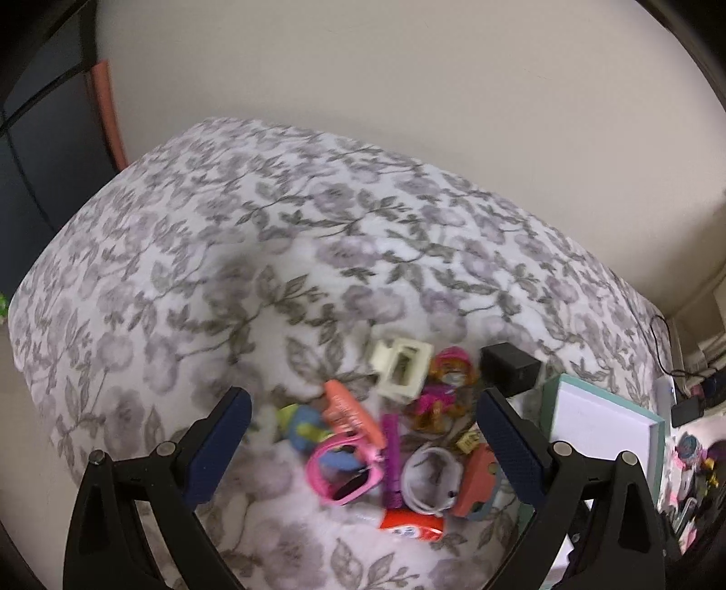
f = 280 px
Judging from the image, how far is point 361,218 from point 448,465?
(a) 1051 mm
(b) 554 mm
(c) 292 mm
(c)
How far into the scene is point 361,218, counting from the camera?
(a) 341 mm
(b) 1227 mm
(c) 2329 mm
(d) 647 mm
(a)
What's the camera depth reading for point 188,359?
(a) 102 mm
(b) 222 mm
(b)
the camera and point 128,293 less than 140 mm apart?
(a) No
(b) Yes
(a)
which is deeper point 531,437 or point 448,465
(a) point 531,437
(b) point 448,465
(b)
